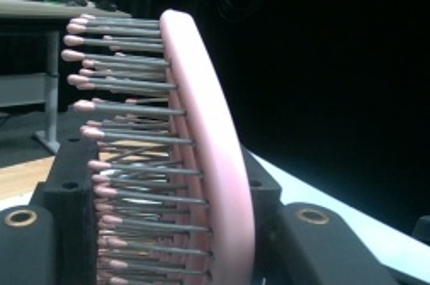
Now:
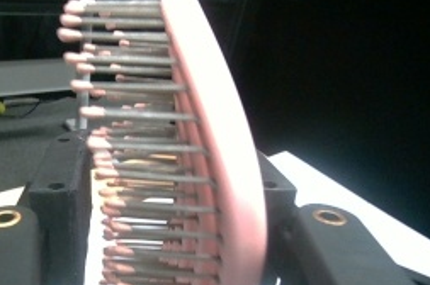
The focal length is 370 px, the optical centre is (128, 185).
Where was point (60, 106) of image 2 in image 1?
[28, 119]
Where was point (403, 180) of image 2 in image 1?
[326, 167]
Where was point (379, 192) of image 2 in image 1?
[309, 179]
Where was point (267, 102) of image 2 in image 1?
hidden
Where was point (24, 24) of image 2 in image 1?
out of view
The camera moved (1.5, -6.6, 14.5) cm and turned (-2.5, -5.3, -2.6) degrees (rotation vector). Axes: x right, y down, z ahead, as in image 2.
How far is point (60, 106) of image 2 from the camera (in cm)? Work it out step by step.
Match in image 1: (28, 119)
Lens distortion: small
Corrected for the turn = (28, 119) rotated by (2.5, 5.3, 2.6) degrees = (67, 100)
Disparity in x = 67 - 60 = 7 px, too small to triangulate
Estimated depth ≈ 210.0 cm
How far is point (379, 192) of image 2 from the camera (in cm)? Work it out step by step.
Match in image 1: (309, 179)
Lens distortion: small
Corrected for the turn = (309, 179) rotated by (2.5, 5.3, 2.6) degrees = (354, 172)
Disparity in x = 354 - 379 = -25 px
Pixels from centre = 354 - 128 = 226 px
Depth = (focal length × move right - pixels from centre × move ahead) / disparity = (370 × 1.5 - 226 × 14.5) / (-25) = (555 - 3277) / (-25) = -2722 / (-25) = 108.9 cm
